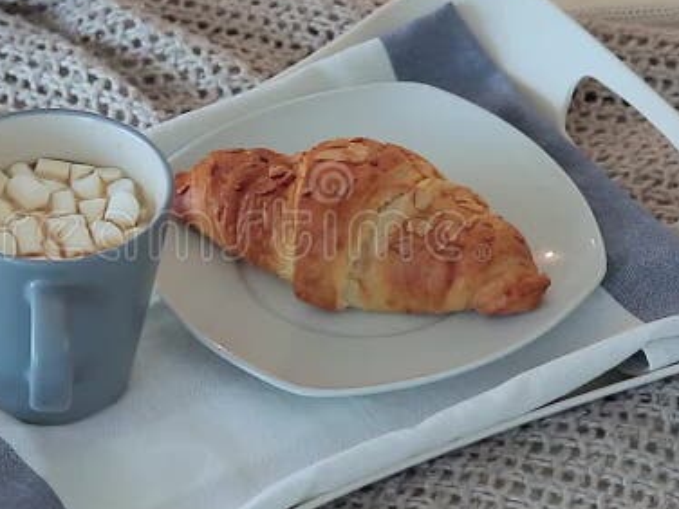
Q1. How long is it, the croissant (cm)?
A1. 16.4

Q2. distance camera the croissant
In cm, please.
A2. 102.9

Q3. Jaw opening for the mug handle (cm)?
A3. 1.5

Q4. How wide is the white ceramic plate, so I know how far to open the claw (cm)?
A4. 18.4

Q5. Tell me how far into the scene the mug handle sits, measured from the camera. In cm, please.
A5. 95.3

